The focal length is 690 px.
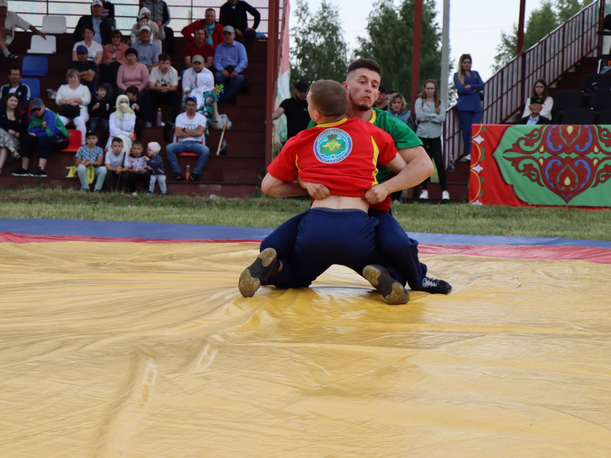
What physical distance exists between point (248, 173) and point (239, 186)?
0.99ft

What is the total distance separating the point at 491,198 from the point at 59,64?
7.53 metres

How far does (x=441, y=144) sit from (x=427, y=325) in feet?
25.4

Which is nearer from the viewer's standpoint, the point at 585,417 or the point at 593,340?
the point at 585,417

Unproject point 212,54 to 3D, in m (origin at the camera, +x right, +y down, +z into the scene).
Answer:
(-1.47, -2.75, 10.91)

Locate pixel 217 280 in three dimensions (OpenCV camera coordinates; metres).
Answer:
(-0.42, 0.25, 3.30)

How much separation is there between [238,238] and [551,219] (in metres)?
3.64

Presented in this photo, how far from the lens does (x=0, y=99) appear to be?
380 inches

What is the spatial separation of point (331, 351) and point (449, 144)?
8.71 m

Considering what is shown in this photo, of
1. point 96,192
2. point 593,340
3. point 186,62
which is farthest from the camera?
point 186,62

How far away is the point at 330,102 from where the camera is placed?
2.75 meters

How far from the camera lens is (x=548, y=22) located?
135ft

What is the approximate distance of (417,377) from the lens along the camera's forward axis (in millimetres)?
1733

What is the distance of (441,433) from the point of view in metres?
1.41

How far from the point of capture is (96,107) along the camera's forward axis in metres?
9.55

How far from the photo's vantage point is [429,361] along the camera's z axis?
186 centimetres

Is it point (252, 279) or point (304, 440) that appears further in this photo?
point (252, 279)

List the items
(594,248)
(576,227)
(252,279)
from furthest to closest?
(576,227), (594,248), (252,279)

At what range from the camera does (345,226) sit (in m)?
2.69

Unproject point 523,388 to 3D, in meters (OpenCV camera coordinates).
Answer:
(0.53, 0.39, 1.66)

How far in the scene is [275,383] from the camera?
1.69 metres

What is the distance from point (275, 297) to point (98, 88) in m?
7.75

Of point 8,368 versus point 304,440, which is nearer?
point 304,440
